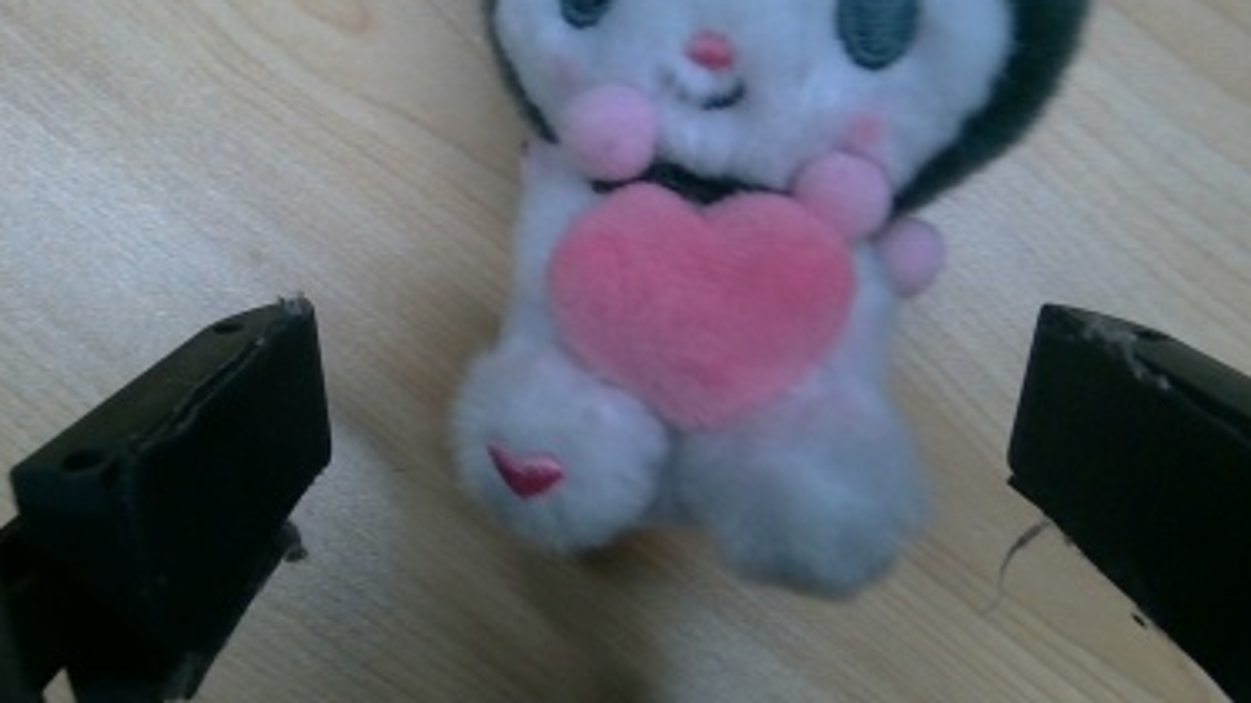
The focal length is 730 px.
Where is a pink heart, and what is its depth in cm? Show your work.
Location: (700, 292)
Edge pixels: (589, 213), (815, 368)
Apparent size = √((815 − 589)² + (368 − 213)²) = 274 px
Physical size ≈ 2.8 cm
Depth = focal length × physical size ÷ apparent size = 730 × 2.8 ÷ 274 = 7.5 cm
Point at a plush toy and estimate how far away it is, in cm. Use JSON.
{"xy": [781, 58], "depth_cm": 7.3}
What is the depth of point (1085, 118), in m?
0.126
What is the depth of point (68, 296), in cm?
11.4
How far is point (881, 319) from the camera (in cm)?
8.2
